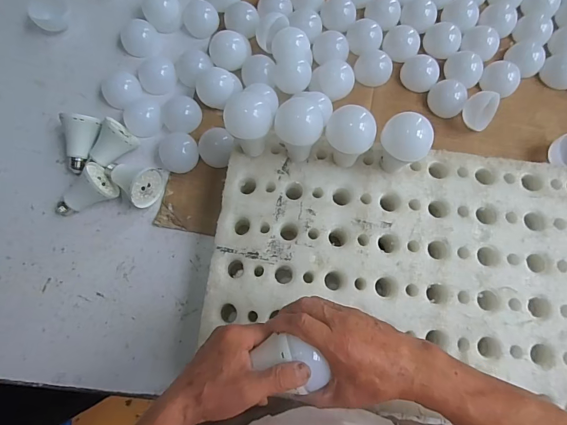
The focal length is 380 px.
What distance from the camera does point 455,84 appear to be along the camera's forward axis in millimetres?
657

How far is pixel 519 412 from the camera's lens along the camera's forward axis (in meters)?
0.330

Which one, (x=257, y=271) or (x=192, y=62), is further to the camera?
(x=192, y=62)

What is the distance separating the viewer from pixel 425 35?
27.83 inches

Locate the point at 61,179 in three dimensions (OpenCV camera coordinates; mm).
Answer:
(-371, -56, 625)

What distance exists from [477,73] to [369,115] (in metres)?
0.315

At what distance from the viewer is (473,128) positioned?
2.124ft

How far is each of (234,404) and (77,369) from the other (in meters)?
0.366

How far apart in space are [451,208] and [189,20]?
567 mm

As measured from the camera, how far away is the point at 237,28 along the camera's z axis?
0.690 meters

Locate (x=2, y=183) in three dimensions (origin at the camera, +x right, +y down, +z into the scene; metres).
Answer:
(-0.470, -0.049, 0.625)

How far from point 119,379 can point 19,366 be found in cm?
15.1

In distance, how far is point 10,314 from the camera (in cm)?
56.7

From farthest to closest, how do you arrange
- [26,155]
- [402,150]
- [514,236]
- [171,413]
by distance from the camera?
[26,155] > [514,236] > [402,150] > [171,413]

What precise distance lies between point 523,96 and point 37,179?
871 millimetres

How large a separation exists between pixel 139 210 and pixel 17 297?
0.725 feet

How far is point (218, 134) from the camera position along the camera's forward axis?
616mm

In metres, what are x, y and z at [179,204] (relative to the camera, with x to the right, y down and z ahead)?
(-0.172, -0.013, 0.619)

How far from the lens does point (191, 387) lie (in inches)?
12.58

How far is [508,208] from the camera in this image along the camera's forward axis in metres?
0.554

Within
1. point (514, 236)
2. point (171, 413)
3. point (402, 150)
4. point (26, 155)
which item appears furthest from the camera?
point (26, 155)
